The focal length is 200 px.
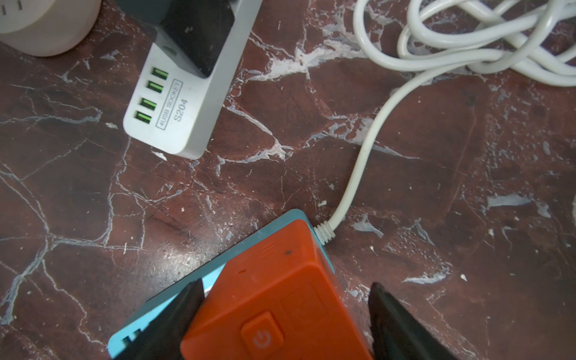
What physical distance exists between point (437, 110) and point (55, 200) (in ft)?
1.090

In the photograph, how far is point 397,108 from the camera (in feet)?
0.546

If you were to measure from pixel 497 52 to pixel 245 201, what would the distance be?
21.4cm

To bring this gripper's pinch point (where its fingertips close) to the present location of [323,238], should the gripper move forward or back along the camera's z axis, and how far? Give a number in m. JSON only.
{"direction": "forward", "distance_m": 0.064}

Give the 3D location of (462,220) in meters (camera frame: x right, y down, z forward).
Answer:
(0.144, 0.033, 0.163)

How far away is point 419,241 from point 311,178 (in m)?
0.099

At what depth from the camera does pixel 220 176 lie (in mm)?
171

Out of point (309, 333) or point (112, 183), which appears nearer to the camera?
point (309, 333)

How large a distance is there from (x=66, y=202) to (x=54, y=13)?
0.453ft

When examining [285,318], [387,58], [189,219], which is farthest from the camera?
[189,219]

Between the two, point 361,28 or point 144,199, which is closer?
point 361,28

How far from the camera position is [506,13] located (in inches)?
6.48

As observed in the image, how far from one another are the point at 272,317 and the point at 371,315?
5.5cm

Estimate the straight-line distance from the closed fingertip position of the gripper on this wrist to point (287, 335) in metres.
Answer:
0.030

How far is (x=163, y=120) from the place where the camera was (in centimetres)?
14.3

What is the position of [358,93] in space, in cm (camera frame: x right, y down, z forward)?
(6.2, -6.5, 16.8)

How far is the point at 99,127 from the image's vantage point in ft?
0.577

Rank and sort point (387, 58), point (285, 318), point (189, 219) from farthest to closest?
point (189, 219), point (387, 58), point (285, 318)

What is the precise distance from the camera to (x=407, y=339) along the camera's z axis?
65 millimetres

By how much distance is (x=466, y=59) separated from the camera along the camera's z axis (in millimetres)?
146

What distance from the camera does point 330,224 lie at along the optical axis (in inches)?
6.32

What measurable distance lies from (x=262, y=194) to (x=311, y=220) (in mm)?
46

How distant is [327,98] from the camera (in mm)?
169

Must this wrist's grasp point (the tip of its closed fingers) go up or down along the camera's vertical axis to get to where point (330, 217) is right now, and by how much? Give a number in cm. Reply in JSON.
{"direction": "up", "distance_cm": 2.0}

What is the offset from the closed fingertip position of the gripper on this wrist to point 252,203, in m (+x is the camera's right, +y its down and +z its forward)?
(-0.026, -0.030, 0.074)

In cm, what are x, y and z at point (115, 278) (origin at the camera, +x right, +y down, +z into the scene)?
(-14.3, 8.1, 17.2)

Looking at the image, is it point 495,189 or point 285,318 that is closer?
point 285,318
